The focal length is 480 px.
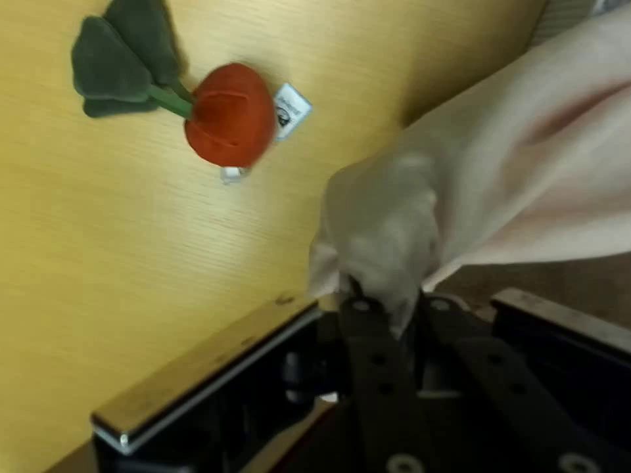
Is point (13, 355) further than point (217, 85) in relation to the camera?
Yes

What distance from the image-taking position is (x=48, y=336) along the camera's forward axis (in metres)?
0.528

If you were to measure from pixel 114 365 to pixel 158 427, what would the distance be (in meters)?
0.512

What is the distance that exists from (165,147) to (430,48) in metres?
0.247

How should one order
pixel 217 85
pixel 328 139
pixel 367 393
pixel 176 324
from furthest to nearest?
pixel 176 324, pixel 328 139, pixel 217 85, pixel 367 393

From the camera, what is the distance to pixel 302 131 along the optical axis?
0.431 meters

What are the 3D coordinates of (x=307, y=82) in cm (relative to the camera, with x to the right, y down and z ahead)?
(-0.7, -13.3, 41.5)

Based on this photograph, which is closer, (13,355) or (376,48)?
(376,48)

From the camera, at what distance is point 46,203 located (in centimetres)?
46.7

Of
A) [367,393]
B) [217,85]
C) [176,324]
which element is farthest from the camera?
[176,324]

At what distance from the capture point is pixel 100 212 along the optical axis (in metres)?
0.469

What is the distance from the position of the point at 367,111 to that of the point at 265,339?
34.4 cm

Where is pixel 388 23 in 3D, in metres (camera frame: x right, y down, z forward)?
(0.059, -0.173, 0.396)

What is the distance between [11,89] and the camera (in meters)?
0.427

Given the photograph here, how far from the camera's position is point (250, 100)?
371 millimetres

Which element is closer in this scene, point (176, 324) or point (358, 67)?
point (358, 67)

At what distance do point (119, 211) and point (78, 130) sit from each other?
84 millimetres

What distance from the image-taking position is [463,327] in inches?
4.69

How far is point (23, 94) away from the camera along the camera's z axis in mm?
428

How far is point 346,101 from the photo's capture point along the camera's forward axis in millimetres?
420

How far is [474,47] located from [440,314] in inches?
13.35

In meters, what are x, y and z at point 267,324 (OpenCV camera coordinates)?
(-0.012, 0.021, 0.117)

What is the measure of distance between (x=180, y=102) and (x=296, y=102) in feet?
0.325
